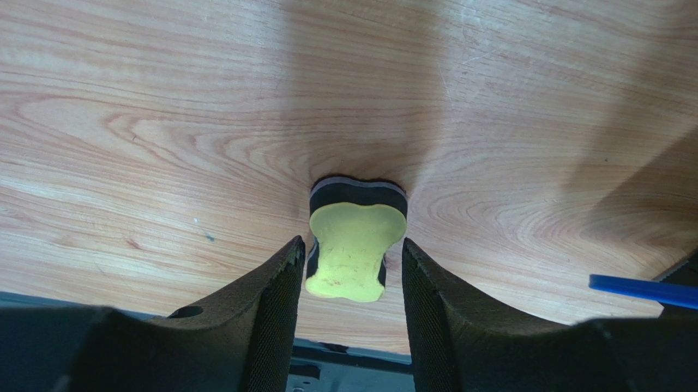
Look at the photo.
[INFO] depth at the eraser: 14.6 cm
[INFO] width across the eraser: 3.4 cm
